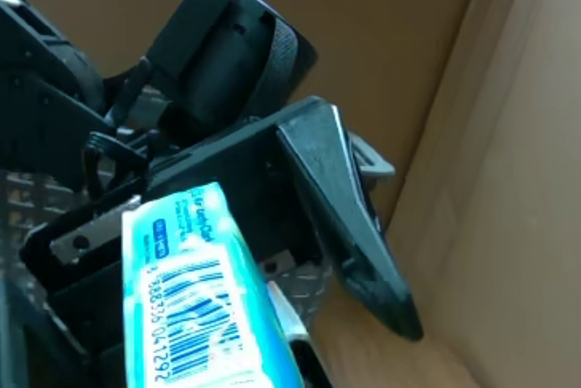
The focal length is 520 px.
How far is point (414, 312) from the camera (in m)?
0.122
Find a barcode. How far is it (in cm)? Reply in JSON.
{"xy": [200, 323], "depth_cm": 7.9}
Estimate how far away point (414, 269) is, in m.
0.886
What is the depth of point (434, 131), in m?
0.820
